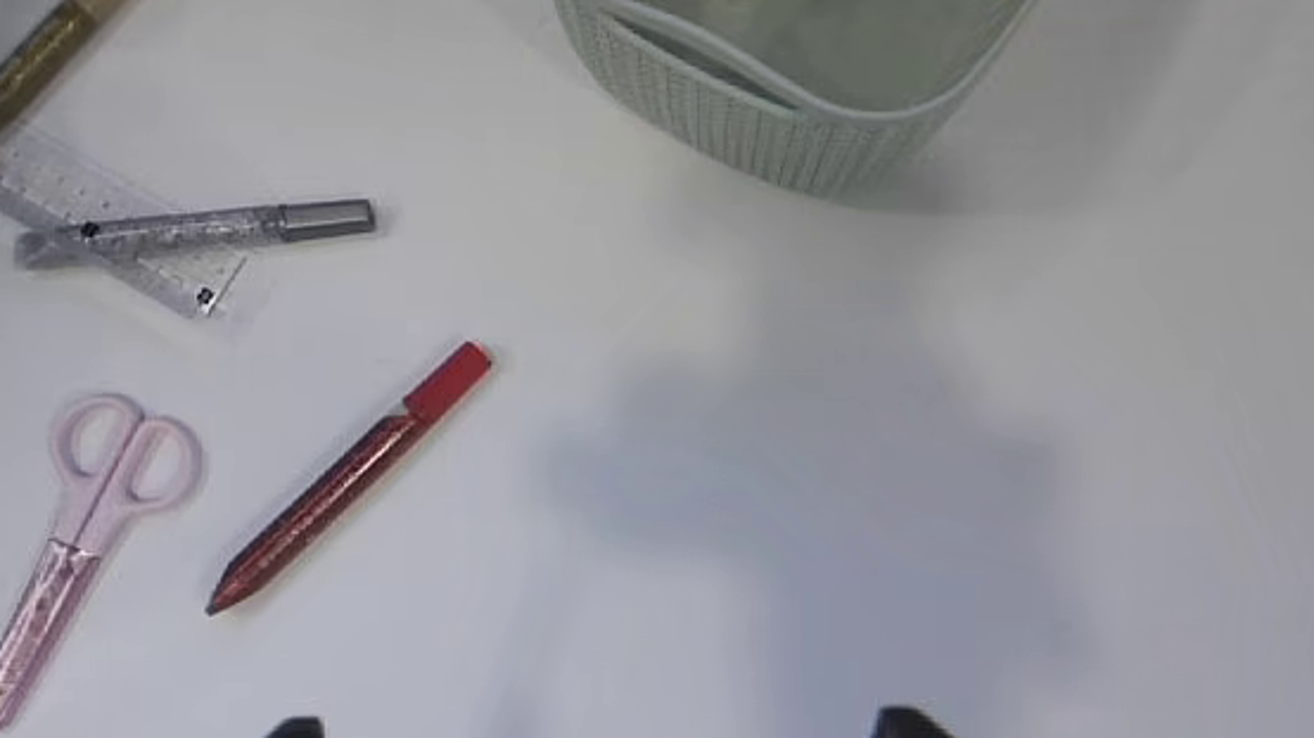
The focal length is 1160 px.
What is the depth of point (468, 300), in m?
0.425
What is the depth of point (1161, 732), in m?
0.390
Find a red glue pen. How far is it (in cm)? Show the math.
Pixel: (349, 480)
Edges: (207, 611), (485, 349)
Apparent size = sqrt((485 - 207)^2 + (611 - 349)^2) = 382 px
True size ≈ 13.1 cm
Depth = focal length * true size / apparent size = 1160 * 13.1 / 382 = 39.8 cm
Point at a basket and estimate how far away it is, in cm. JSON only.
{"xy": [788, 96], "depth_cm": 33.7}
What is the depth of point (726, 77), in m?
0.356
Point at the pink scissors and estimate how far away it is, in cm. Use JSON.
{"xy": [72, 549], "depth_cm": 41.3}
